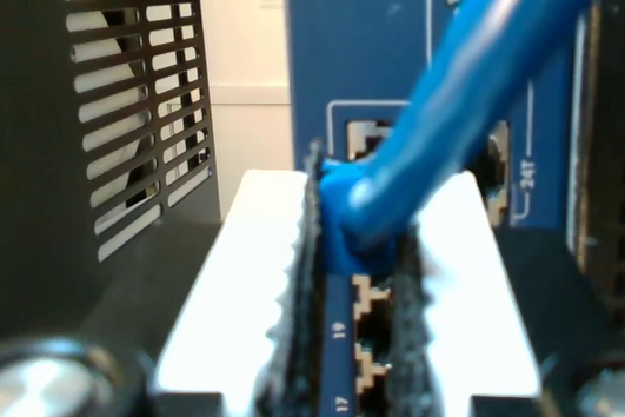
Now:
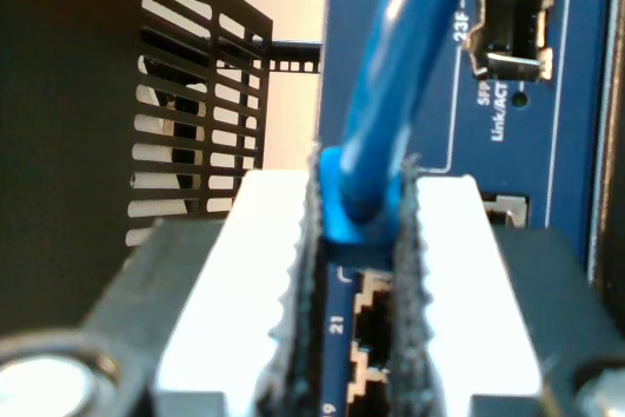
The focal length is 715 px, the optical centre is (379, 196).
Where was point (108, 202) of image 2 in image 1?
[54, 83]
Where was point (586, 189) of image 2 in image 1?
[565, 108]
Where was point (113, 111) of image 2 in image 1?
out of view
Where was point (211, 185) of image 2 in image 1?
[152, 41]
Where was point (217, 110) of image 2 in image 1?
out of view
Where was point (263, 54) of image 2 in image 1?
out of view
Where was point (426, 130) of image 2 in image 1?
[404, 64]
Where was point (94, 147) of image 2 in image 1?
[26, 30]
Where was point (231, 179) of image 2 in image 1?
[171, 30]
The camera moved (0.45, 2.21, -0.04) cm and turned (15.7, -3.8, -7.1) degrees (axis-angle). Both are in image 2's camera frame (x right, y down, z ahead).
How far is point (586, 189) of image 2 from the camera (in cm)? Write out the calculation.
Same point in image 1: (565, 108)
Lens distortion: small
Without the rotation = (565, 108) rotated by (-15.7, 3.8, 7.1) degrees = (616, 333)
Parallax in y = 333 − 189 = 144 px
Pixels from centre = 333 − 196 = 137 px
Depth = (focal length × move down − pixels from centre × move ahead) ÷ parallax = (715 × 2.21 − 137 × (-0.04)) ÷ 144 = (1580.15 − (-5.48)) ÷ 144 = 1585.63 ÷ 144 = 11.0 cm
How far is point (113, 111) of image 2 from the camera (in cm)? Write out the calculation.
Same point in image 1: out of view, so can't triangulate
Depth ≈ 34.5 cm
